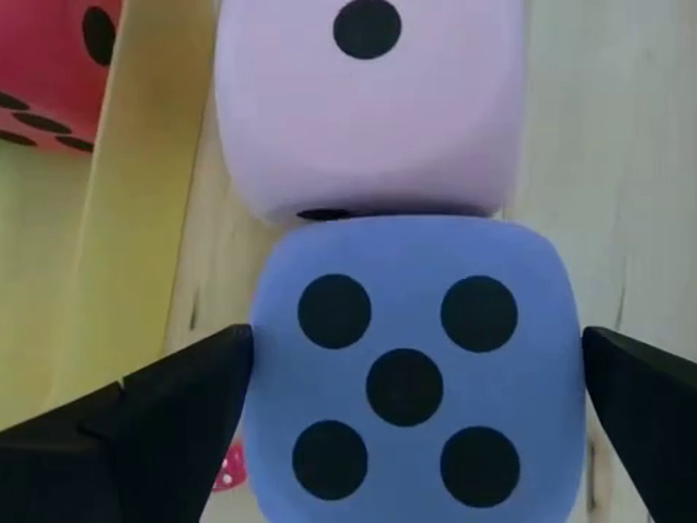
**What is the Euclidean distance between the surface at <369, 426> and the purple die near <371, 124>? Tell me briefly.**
7.0 centimetres or so.

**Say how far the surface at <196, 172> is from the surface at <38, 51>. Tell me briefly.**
It comes to 7.3 centimetres.

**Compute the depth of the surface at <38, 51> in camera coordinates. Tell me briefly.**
The camera is 14.0 centimetres from the surface at <38, 51>.

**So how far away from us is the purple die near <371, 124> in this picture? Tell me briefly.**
11.3 centimetres.

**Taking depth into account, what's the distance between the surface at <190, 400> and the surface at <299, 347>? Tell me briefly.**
I'd say 3.3 centimetres.

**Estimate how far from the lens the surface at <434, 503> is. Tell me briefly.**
It's roughly 10.0 centimetres from the lens.

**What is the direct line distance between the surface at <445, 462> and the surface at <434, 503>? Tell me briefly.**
roughly 0.9 centimetres

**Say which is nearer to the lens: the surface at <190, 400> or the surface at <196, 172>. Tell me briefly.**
The surface at <190, 400> is in front.

